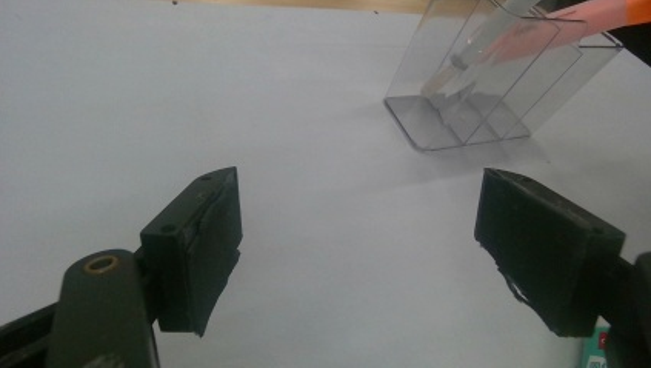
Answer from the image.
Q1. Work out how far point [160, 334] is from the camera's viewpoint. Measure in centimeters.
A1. 13.2 cm

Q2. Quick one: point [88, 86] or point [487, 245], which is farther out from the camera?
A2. point [88, 86]

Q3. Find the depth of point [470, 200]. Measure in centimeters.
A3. 22.2 cm

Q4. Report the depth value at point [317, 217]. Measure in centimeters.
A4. 18.4 cm

